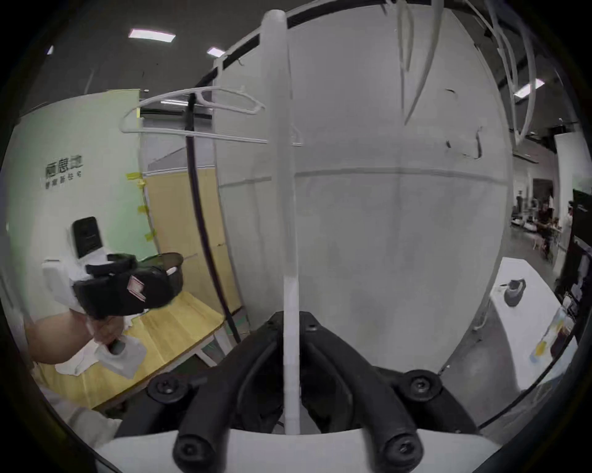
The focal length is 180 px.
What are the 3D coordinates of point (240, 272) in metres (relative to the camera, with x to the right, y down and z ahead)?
(-0.320, 0.203, 0.972)

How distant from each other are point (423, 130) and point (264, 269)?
0.82m

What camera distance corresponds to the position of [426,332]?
0.42 metres

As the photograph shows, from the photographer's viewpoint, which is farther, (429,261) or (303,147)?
(303,147)

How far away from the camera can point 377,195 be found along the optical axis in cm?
42.2

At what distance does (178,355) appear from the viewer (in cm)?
37.7

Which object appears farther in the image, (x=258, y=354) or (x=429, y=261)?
(x=429, y=261)

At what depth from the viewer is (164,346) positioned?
0.40 m

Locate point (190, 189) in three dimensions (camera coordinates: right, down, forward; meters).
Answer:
(-0.799, -0.356, 1.137)

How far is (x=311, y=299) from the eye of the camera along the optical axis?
2.263ft

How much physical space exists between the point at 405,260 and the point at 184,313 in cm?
81.1

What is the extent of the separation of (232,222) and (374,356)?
915 millimetres

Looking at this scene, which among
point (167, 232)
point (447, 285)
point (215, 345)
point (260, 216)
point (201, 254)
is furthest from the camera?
point (201, 254)

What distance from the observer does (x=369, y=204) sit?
1.462ft

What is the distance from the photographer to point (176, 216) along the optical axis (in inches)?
41.53

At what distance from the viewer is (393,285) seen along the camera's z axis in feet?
1.52

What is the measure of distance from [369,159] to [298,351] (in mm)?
458
